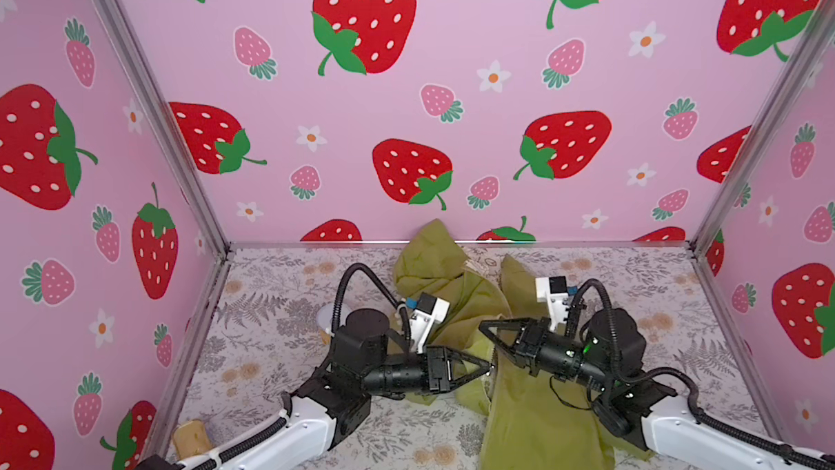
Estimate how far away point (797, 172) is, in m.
0.946
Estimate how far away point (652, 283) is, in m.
1.169
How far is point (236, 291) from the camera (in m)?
1.153
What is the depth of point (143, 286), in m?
0.963
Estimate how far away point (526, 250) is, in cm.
124.0
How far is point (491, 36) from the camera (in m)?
0.905
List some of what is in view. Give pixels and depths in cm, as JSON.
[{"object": "small white-lidded can", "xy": [325, 320], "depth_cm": 102.5}]
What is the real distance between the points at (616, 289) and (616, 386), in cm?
56.2
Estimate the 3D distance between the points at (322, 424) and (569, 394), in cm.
34.6
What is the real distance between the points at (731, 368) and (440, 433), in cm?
61.0
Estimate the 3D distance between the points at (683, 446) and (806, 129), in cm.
71.7
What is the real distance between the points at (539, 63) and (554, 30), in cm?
6.4
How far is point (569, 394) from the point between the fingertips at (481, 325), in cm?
16.2
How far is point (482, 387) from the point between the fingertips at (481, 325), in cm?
17.6
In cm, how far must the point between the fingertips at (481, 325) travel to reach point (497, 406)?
21.3
